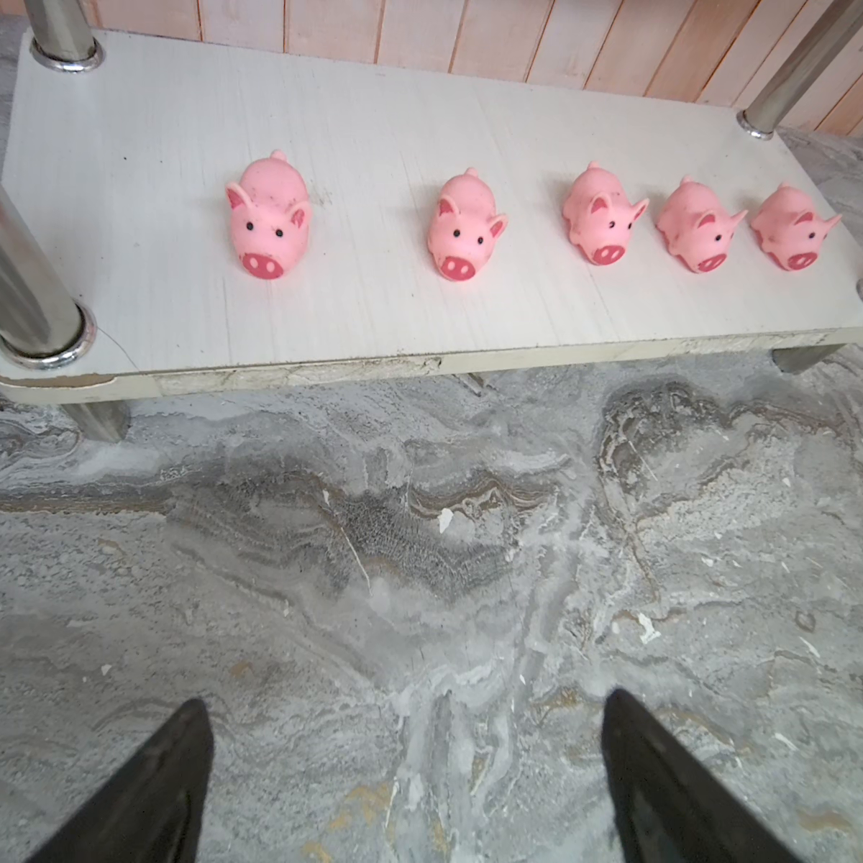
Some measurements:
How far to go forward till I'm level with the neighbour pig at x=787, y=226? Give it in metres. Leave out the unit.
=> 0.243
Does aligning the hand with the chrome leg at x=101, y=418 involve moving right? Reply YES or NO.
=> NO
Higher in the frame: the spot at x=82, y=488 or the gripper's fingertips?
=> the spot at x=82, y=488
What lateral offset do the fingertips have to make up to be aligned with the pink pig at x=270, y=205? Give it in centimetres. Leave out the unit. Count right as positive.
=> -5.4
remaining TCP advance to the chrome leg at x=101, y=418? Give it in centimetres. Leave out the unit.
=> 13.1
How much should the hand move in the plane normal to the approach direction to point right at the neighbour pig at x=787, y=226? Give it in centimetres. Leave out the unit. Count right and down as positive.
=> (22.2, -6.6)
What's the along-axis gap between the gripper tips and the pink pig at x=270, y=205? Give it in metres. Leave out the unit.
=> 0.146
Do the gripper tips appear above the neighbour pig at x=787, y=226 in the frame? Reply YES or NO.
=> NO
